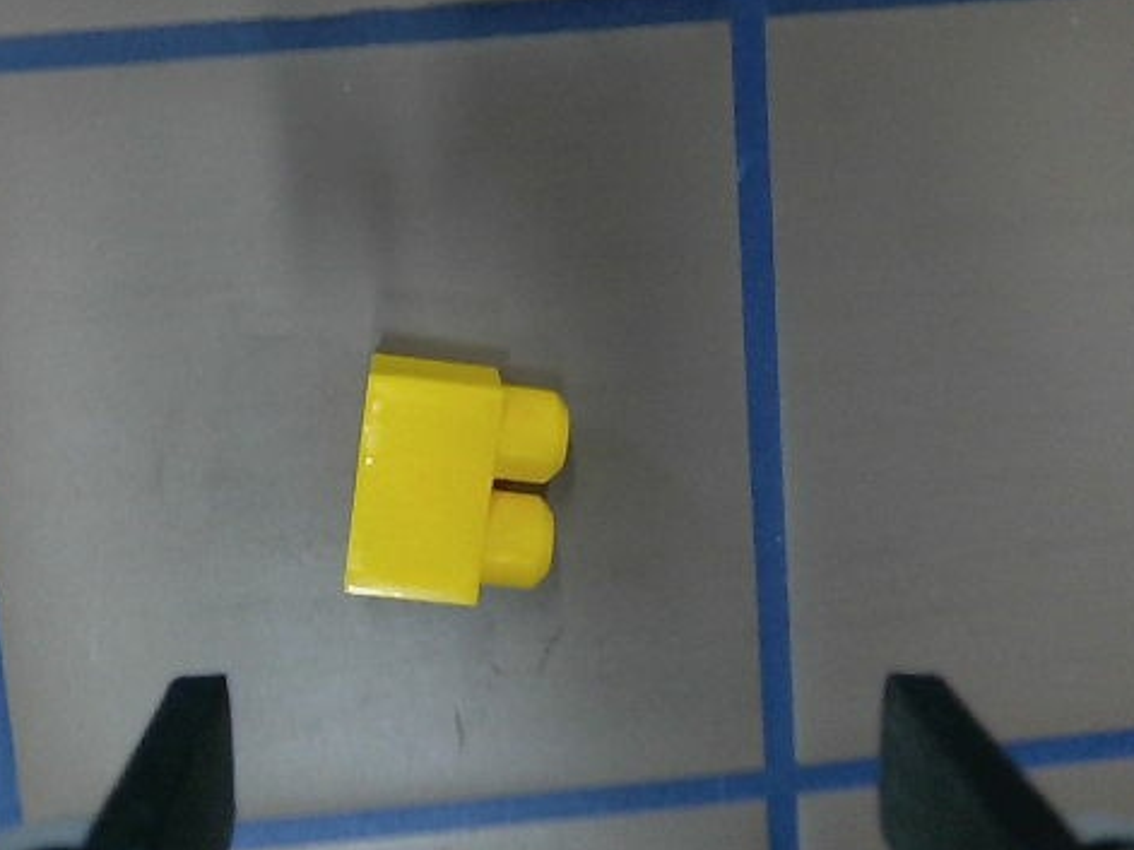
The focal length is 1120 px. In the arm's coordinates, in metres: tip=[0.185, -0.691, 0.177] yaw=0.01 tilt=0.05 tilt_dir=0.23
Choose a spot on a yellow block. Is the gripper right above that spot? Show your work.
Yellow block: pixel (432, 535)
Spot straight below the gripper: (502, 458)
Offset right in the image ≈ -0.019 m
Offset up in the image ≈ -0.020 m
Image right, in the arm's axes = (cos(yaw), sin(yaw)) = (cos(0.01), sin(0.01)) = (1.000, 0.010)
Image up, in the arm's axes = (-sin(yaw), cos(yaw)) = (-0.010, 1.000)
Move = offset right × image right + offset up × image up = -0.019 × (1.000, 0.010) + (-0.020) × (-0.010, 1.000) = (-0.019, -0.020) m
Goal = tip + move = (0.185, -0.691) + (-0.019, -0.020) = (0.166, -0.711) m
Length of the move = √((-0.019)² + (-0.020)²) = 0.028 m
Lined up (within 0.02 m)? 0.028 ≥ 0.02, so no
